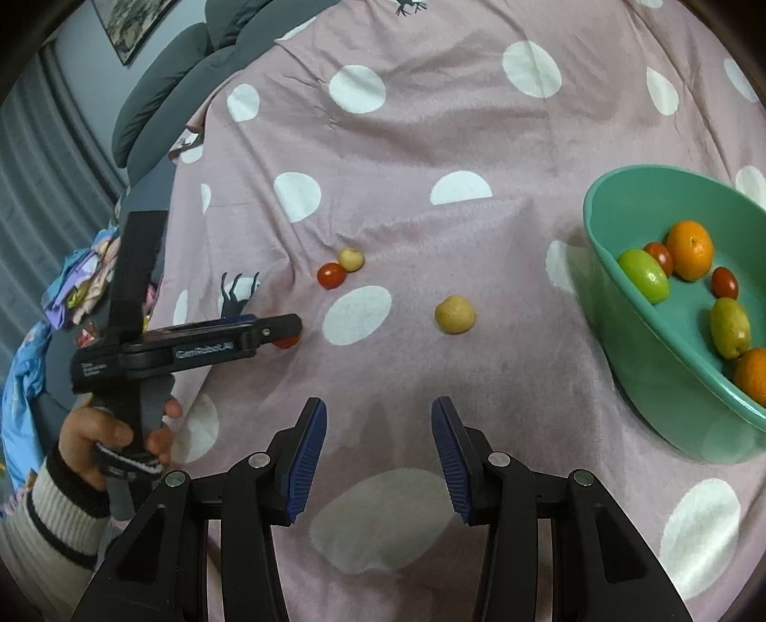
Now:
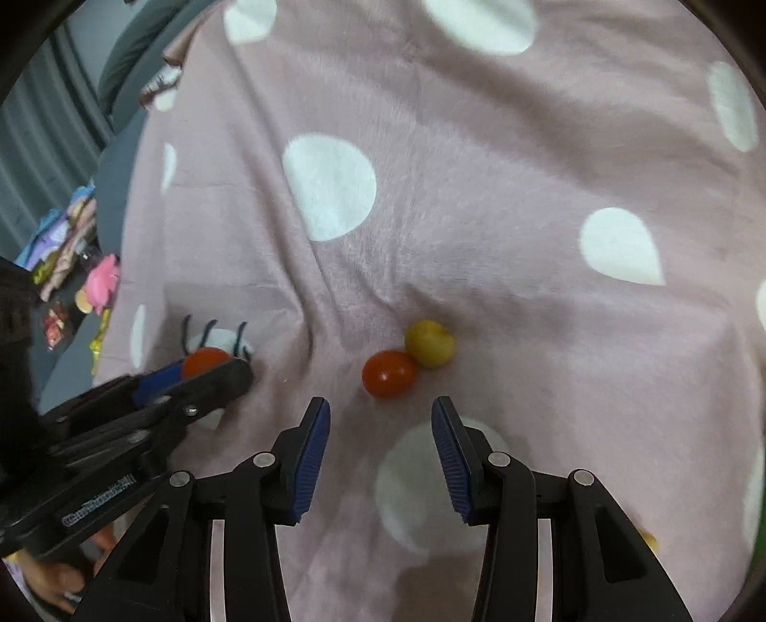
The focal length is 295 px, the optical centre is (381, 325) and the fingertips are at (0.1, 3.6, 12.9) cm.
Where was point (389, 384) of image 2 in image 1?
[329, 277]
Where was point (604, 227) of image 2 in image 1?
[448, 184]
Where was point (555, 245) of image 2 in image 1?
[414, 200]
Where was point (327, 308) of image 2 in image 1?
[302, 258]
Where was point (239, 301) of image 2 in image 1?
[254, 262]
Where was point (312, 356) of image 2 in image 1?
[294, 283]
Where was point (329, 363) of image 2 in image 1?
[304, 285]
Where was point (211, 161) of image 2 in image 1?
[234, 191]
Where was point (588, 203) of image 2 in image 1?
[436, 174]
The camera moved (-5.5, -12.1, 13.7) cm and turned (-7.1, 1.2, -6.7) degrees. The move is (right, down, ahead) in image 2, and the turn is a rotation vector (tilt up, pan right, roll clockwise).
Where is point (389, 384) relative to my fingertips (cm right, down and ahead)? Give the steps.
Match in image 1: (329, 277)
Lens distortion: small
Without the rotation = (329, 277) rotated by (7.1, -1.2, 6.7) degrees = (329, 232)
Disparity in y = 232 - 384 = -152 px
Pixels from centre = 232 - 325 = -93 px
Depth = (focal length × move down - pixels from centre × move ahead) / disparity = (295 × (-12.1) - (-93) × 13.7) / (-152) = (-3569.5 - (-1274.1)) / (-152) = -2295.4 / (-152) = 15.1 cm
Right of the camera = (x - centre x) × depth / focal length = (389 - 381) × 15.1 / 295 = 0.4 cm
Down from the camera = (y - centre y) × depth / focal length = (384 - 325) × 15.1 / 295 = 3.0 cm
From the fingertips = (right, down, depth) - fingertips = (0.4, 3.0, 15.1) - (0.1, 3.6, 12.9) = (0.3, -0.6, 2.2) cm
Is that point where the fingertips would close? no
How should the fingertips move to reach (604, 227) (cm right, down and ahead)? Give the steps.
Match in image 1: (448, 184)
Lens distortion: too large to triangulate
Depth by eye ≈ 14.3 cm
Right of the camera ≈ 14.5 cm
Down from the camera ≈ -6.4 cm
From the fingertips = (right, down, depth) - fingertips = (14.5, -6.4, 14.3) - (0.1, 3.6, 12.9) = (14.4, -10.0, 1.4) cm
Is that point where the fingertips would close? no
